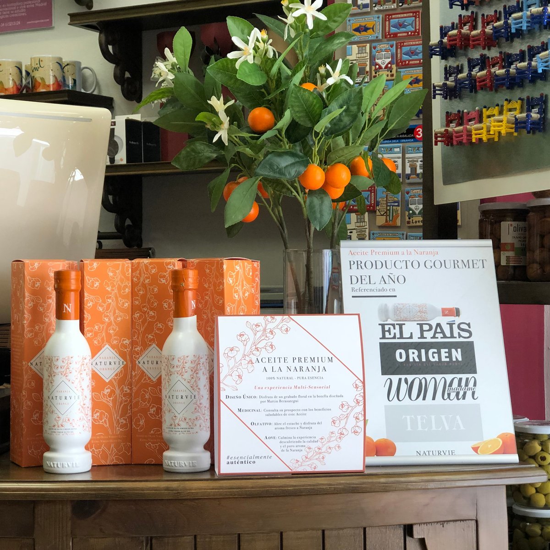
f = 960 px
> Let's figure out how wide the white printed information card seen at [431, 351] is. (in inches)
7.8 in.
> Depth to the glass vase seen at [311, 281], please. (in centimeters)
142.1 cm.
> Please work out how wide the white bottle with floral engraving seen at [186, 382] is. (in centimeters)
6.1 cm.
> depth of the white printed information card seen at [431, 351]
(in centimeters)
137.4 cm.
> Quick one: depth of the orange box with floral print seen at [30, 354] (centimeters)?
131.4 cm.
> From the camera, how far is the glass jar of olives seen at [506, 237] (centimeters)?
163.0 cm.
